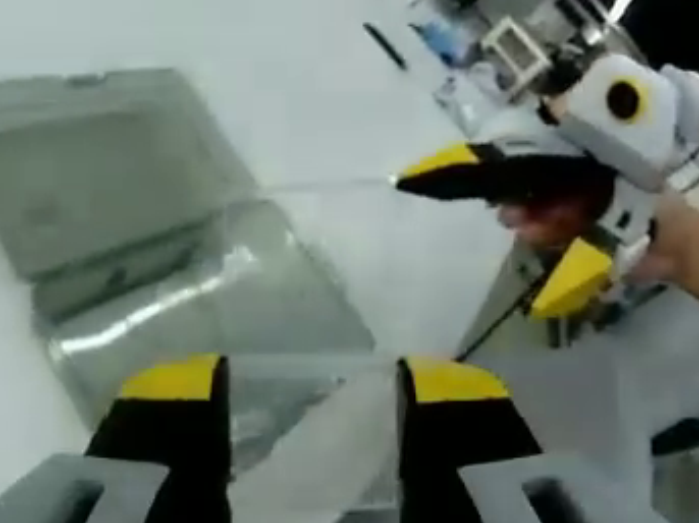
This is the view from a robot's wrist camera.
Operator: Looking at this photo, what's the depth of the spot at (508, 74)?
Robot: Roughly 118.8cm.
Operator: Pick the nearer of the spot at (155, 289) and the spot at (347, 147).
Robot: The spot at (155, 289) is nearer the lens.
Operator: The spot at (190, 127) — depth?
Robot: That's 27.2cm.
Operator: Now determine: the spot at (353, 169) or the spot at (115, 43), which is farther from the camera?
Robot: The spot at (353, 169), it's more distant.
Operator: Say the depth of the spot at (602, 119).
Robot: Depth: 21.8cm.
